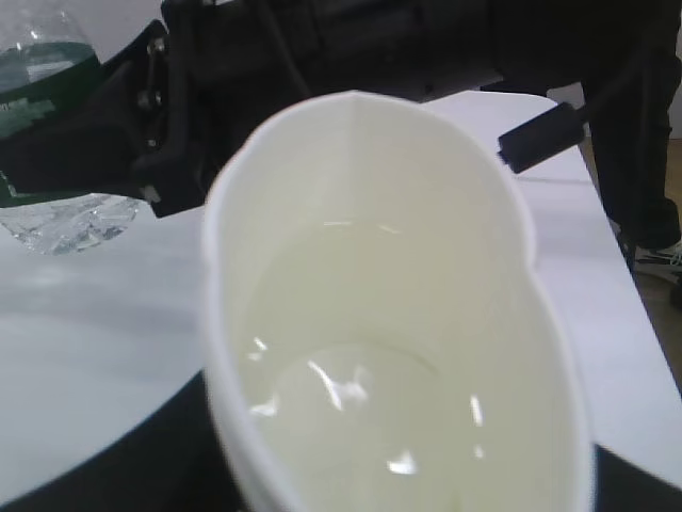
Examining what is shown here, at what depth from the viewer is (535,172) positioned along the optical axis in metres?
0.36

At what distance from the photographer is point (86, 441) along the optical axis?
206mm

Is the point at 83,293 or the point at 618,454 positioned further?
the point at 83,293

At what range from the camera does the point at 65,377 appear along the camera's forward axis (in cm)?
23.0

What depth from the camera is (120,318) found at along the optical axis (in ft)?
0.84

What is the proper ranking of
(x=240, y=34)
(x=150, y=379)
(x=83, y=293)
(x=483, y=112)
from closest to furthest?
(x=240, y=34), (x=150, y=379), (x=83, y=293), (x=483, y=112)

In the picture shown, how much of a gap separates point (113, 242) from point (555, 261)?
249 mm

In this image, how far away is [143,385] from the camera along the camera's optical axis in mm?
226

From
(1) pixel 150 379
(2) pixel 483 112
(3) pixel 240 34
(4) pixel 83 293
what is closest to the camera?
(3) pixel 240 34

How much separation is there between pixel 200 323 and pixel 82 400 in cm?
5.9

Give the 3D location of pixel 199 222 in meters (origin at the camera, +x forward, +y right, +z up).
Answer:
(0.321, -0.086, 0.010)

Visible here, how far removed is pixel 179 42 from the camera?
180mm

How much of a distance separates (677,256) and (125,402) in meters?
1.26

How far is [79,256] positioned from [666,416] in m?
0.29

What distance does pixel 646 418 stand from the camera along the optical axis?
8.38 inches

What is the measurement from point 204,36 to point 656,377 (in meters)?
0.23

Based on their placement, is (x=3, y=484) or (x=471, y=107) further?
(x=471, y=107)

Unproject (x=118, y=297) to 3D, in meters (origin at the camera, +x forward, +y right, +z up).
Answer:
(0.269, -0.113, -0.030)

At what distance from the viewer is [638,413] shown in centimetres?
21.5

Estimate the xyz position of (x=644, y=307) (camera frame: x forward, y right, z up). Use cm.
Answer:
(26.3, 15.1, -3.4)

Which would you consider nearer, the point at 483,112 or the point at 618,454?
the point at 618,454

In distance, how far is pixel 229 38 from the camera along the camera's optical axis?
0.592 ft

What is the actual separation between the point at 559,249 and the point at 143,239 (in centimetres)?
23.9
